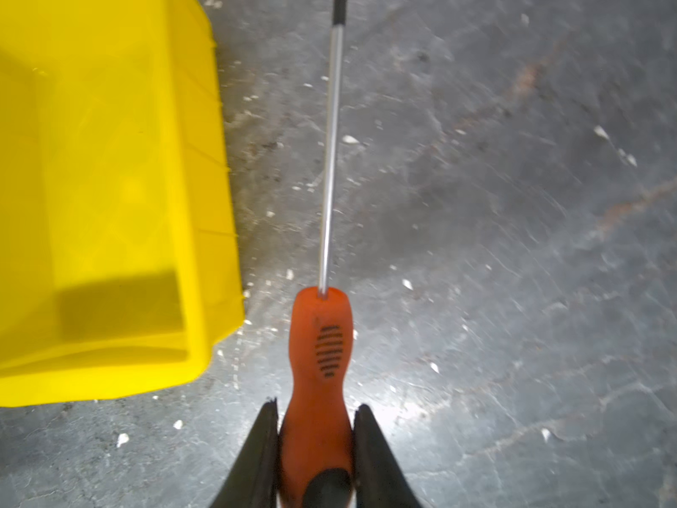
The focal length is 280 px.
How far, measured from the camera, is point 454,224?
200mm

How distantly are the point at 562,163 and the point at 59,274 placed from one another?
381mm

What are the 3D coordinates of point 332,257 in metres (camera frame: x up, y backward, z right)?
(-0.002, -0.207, -0.005)

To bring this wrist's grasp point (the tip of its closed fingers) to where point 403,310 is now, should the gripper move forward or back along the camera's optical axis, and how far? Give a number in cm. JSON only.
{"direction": "forward", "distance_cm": 10.9}

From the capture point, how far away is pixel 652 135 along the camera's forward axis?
190 mm

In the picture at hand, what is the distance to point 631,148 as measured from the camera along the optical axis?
191 millimetres

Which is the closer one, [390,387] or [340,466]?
[340,466]

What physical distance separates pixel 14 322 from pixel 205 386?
140mm

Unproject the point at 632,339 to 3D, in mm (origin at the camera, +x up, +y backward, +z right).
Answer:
(-50, -192, 185)

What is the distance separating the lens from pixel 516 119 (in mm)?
197

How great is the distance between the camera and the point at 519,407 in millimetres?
197

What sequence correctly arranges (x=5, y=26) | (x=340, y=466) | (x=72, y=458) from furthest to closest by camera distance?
(x=72, y=458) > (x=5, y=26) > (x=340, y=466)

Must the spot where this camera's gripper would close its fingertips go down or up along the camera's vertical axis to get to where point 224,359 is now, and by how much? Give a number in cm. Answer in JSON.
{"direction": "down", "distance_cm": 2.6}

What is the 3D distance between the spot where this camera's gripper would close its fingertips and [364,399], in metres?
0.123

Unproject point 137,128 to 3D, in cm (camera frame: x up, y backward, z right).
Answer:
(9.3, -21.6, -15.9)

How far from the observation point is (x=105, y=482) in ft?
0.730

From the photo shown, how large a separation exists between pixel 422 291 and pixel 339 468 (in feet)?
0.468

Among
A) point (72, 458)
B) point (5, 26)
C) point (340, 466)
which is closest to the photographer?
point (340, 466)

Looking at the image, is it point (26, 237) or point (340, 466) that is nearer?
point (340, 466)

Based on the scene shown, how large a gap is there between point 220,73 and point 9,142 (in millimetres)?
166

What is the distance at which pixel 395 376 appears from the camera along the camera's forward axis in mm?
204

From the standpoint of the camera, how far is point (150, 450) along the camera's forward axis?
0.219 metres

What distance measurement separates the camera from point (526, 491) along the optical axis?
19.7 centimetres

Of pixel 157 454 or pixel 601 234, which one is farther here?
pixel 157 454

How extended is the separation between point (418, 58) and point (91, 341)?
320 mm

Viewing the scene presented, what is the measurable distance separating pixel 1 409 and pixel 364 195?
355mm

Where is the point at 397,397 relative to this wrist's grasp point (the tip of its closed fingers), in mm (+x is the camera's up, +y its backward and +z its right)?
(-45, -109, 48)
